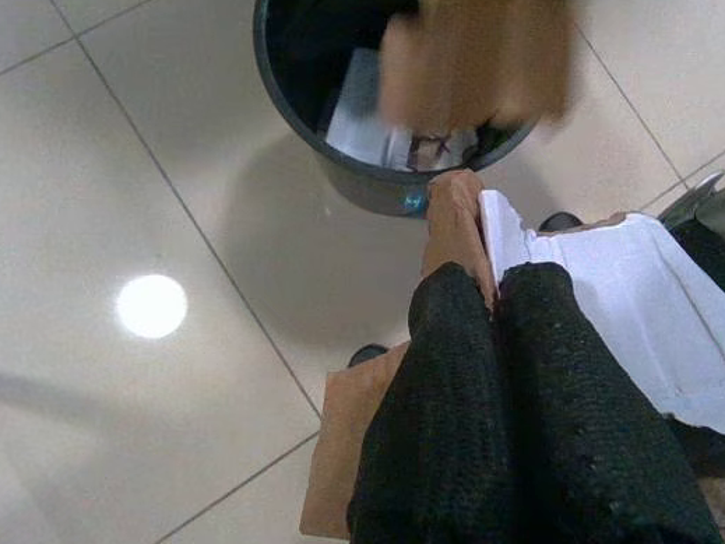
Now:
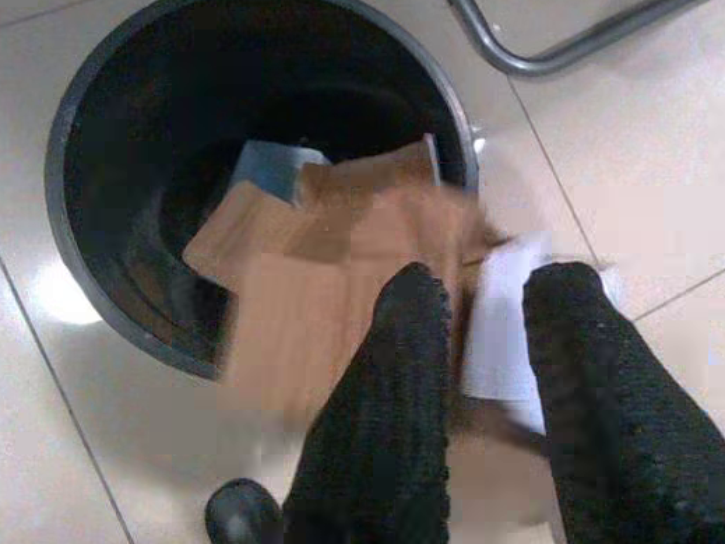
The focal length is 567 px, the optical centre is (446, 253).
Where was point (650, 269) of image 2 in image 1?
[697, 131]
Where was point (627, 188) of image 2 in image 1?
[666, 65]
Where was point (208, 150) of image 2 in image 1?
[325, 67]
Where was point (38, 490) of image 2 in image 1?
[231, 357]
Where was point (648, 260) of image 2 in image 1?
[694, 124]
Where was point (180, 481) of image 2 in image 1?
[338, 341]
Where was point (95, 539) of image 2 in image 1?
[280, 391]
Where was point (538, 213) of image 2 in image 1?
[593, 95]
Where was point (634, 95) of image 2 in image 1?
out of view
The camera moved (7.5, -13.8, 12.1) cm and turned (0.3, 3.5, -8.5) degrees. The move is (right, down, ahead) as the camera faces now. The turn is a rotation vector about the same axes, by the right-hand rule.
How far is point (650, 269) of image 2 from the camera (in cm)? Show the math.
Same point in image 1: (697, 131)
Lens distortion: small
Corrected for the turn = (697, 131) rotated by (-0.3, -3.5, 8.5) degrees = (671, 172)
Shift in y = 172 - 269 = -97 px
Pixels from centre = 172 - 253 = -81 px
Depth = (focal length * move down - pixels from centre * move ahead) / shift = (567 * (-13.8) - (-81) * 12.1) / (-97) = (-7824.6 - (-980.1)) / (-97) = -6844.5 / (-97) = 70.6 cm
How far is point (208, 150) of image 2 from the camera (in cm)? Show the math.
Same point in image 1: (325, 67)
Lens distortion: small
Corrected for the turn = (325, 67) rotated by (-0.3, -3.5, 8.5) degrees = (318, 49)
Shift in x = 318 - 208 = 110 px
Pixels from centre = 318 - 446 = -128 px
Depth = (focal length * move right - pixels from centre * move ahead) / shift = (567 * 7.5 - (-128) * 12.1) / 110 = (4252.5 - (-1548.8)) / 110 = 5801.3 / 110 = 52.7 cm
